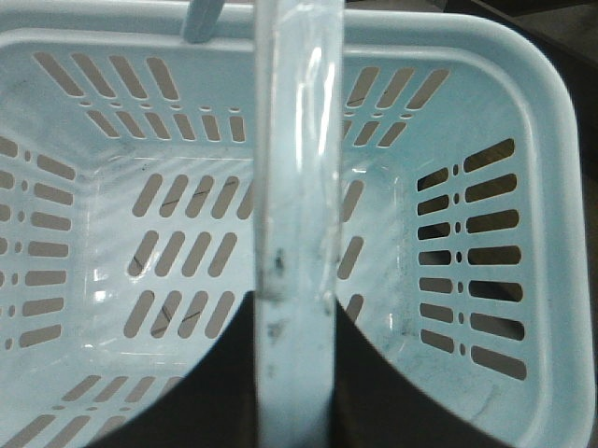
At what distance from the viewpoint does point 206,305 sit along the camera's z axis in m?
0.324

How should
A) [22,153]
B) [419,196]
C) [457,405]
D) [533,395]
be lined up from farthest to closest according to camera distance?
[419,196] → [22,153] → [457,405] → [533,395]

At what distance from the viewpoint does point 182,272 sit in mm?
325

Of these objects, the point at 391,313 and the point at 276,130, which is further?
the point at 391,313

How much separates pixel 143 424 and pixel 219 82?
7.44 inches

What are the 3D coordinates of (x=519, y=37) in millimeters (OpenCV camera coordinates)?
(97, -70, 195)

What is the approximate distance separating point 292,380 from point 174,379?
0.254 meters

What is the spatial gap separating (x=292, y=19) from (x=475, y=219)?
0.202m

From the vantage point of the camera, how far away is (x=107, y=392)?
11.04 inches

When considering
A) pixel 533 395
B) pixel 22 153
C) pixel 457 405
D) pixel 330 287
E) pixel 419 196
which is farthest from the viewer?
pixel 419 196

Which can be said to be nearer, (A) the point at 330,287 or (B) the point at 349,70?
(A) the point at 330,287

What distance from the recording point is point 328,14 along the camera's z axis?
8.4 centimetres

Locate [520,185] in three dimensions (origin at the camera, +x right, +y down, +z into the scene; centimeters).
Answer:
(10.4, -0.9, 20.8)

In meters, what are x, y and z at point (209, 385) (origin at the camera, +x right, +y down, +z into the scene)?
(-0.013, 0.029, 0.075)

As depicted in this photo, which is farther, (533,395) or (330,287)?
(533,395)

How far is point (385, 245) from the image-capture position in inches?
12.94

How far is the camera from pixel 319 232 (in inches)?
3.25

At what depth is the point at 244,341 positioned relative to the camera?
0.286 feet

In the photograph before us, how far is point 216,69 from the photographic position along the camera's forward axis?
0.218 meters

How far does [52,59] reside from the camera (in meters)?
0.225

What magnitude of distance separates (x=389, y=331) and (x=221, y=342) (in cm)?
25.4

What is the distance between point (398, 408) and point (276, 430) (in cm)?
2.1
